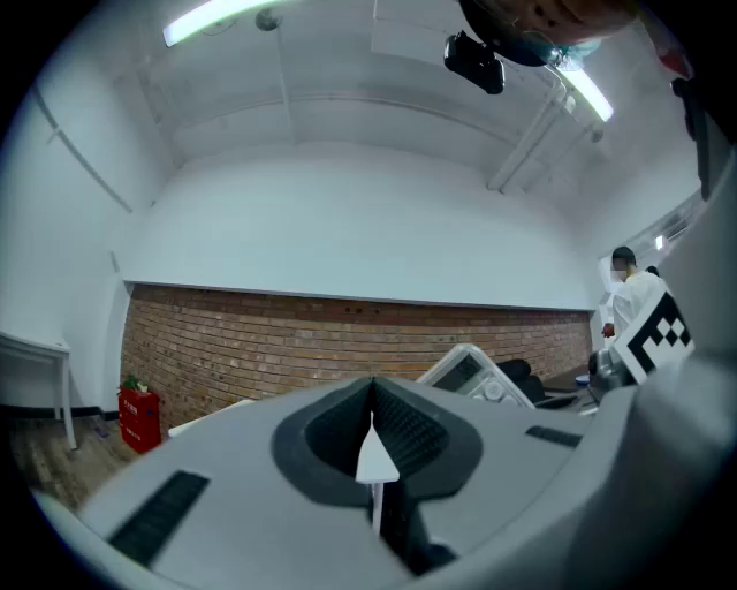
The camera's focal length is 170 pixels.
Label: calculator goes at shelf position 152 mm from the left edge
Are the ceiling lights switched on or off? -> Switched on
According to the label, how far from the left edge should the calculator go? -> 152 mm
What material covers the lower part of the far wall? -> Brick
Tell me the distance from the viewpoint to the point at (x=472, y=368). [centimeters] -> The camera's distance to the point at (x=472, y=368) comes out to 15.4 cm.
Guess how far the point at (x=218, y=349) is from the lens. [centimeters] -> The image puts the point at (x=218, y=349) at a depth of 90.0 cm.
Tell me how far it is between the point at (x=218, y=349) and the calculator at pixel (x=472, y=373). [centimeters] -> The vector from the point at (x=218, y=349) to the calculator at pixel (x=472, y=373) has a length of 135.5 cm.
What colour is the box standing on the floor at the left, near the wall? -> The box on the floor is red.
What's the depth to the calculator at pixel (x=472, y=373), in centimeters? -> Seen from the camera, the calculator at pixel (x=472, y=373) lies at a depth of 15.2 cm.
